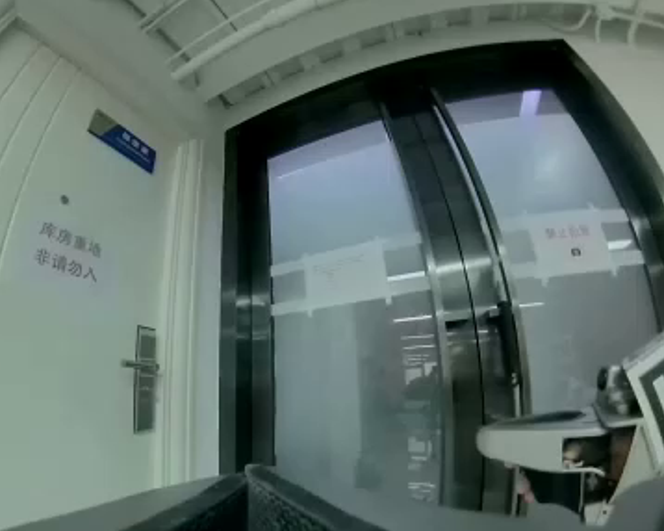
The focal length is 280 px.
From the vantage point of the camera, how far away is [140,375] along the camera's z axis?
0.635 metres

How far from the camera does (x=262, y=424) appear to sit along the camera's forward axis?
0.979 metres

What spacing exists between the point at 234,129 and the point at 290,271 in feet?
3.131

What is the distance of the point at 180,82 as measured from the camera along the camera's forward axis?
119.4cm

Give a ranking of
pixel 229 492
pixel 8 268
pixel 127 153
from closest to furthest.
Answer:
pixel 229 492, pixel 8 268, pixel 127 153

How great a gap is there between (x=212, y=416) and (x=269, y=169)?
1265 millimetres

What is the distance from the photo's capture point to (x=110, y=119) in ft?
2.470

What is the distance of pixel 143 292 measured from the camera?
0.744 metres

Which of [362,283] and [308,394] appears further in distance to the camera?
[362,283]

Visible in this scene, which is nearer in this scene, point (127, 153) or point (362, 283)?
point (127, 153)

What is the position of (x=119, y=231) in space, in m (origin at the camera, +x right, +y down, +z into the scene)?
(-0.629, -0.141, 0.708)

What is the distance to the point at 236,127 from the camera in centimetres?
154.4

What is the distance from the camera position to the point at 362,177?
4.294ft

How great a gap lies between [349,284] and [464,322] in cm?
43.7

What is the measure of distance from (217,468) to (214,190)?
4.075ft

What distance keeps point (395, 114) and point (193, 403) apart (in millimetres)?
1534

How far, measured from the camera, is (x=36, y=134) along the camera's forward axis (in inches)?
18.85

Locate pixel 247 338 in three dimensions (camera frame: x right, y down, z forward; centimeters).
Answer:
(-35.2, 30.8, 112.7)

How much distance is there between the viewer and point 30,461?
0.845ft

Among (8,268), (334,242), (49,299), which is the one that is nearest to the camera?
(8,268)

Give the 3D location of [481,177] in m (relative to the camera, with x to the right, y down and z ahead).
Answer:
(0.600, -0.362, 1.150)

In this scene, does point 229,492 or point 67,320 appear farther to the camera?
point 67,320

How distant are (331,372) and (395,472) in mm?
431
